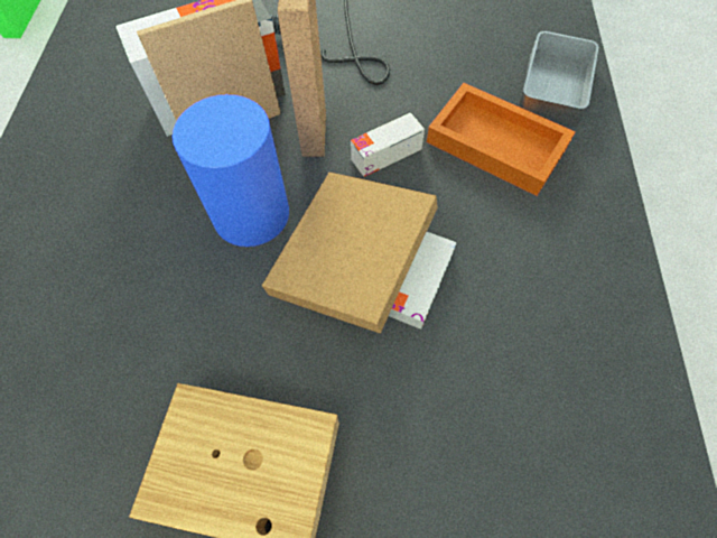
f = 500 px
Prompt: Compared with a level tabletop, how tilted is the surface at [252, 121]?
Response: 0 deg.

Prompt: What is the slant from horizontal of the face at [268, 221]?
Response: 90 deg.

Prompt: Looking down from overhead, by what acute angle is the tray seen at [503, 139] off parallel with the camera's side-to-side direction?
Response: 34 deg.

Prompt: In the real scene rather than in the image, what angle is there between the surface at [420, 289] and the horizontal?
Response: 0 deg.

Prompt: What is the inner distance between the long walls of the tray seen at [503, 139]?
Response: 1.7 in.

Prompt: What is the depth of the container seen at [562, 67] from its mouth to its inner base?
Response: 0.8 in.

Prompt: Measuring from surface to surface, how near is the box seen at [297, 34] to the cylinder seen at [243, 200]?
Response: 1.4 in.

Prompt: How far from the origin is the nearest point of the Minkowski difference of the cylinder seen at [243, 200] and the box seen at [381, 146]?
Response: 2.4 in.

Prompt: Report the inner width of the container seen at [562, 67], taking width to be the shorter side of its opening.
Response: 1.8 in.

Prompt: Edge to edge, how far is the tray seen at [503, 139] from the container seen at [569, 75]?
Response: 0.4 in.

